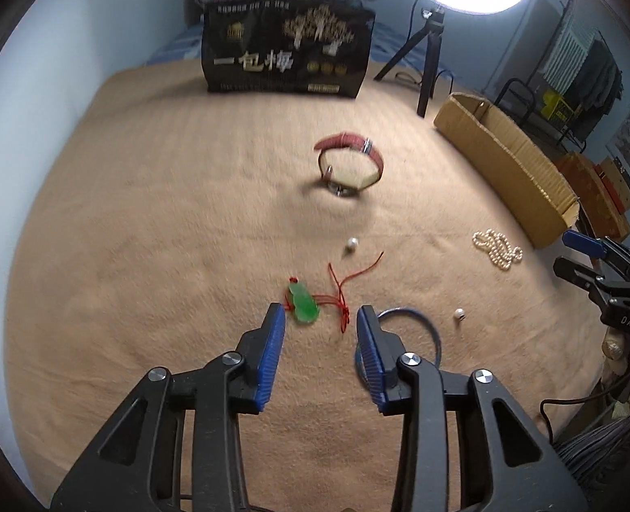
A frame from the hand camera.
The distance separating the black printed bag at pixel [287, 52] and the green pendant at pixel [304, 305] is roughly 32.0 cm.
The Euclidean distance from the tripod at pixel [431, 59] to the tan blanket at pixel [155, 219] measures 44.3 cm.
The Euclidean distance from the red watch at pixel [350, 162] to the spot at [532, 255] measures 26.7 cm.
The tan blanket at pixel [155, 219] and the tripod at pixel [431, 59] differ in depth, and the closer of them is the tan blanket.
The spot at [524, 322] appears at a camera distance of 19.1 cm.
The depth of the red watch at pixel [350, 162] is 24.8 cm.
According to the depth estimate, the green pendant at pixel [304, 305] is 17.4 cm from the camera.
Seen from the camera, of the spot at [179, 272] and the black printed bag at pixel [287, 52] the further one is the black printed bag at pixel [287, 52].
